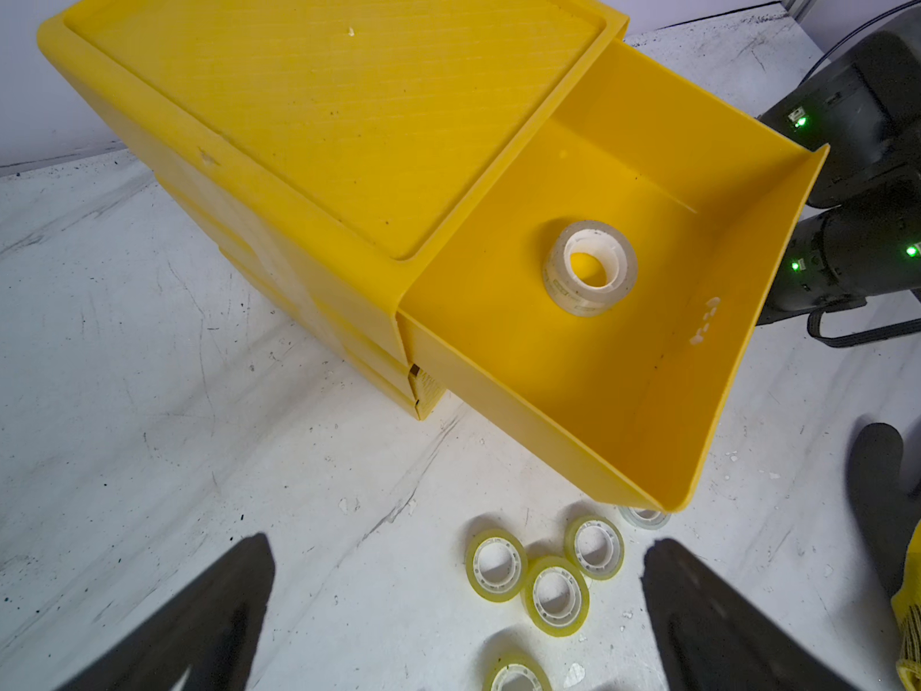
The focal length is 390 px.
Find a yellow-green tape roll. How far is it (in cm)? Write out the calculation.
Location: (554, 596)
Edge pixels: (522, 596), (588, 596)
Span in the image = 588 − 522 = 66 px
Physical span ≈ 4.9 cm
Depth = focal length × physical span / span in the image = 390 × 4.9 / 66 = 29.0 cm
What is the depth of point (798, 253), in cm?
25.1
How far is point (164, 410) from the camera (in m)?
0.336
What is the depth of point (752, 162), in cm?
20.5
